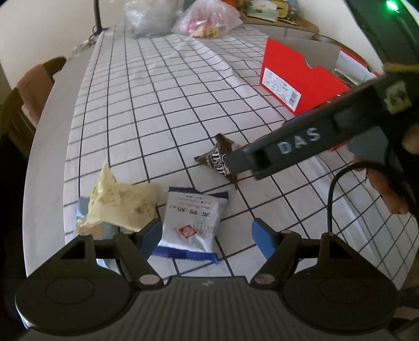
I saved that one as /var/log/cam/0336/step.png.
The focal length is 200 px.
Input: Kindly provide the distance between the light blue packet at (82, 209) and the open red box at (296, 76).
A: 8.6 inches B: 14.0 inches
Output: B
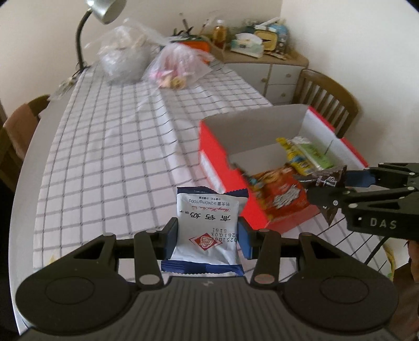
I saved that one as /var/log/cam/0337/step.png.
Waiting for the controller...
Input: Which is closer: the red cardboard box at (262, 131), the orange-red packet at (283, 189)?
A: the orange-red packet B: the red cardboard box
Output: A
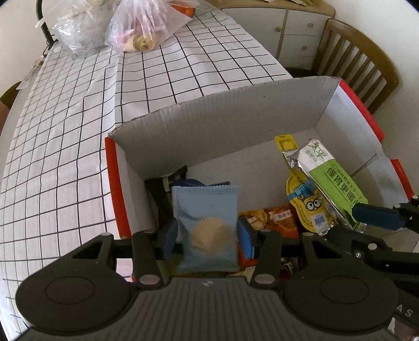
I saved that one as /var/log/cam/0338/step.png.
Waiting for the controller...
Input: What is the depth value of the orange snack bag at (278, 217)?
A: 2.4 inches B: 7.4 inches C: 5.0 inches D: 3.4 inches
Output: B
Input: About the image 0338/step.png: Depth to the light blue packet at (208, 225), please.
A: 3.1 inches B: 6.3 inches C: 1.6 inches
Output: B
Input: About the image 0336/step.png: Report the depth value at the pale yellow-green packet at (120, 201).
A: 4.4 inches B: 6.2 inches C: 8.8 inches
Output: B
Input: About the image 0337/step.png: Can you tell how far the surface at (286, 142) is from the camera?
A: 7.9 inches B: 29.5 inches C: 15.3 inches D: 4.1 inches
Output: C
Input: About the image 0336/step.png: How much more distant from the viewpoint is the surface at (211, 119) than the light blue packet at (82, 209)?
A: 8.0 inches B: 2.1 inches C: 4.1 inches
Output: C
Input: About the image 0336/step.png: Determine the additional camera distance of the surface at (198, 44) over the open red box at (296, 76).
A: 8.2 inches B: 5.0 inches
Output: A
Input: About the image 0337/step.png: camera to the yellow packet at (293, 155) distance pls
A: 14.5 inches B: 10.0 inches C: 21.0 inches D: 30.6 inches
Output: A
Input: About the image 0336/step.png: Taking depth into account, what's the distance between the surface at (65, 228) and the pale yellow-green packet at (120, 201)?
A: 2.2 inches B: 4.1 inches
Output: B
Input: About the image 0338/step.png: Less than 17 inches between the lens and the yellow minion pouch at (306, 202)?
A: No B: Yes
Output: B
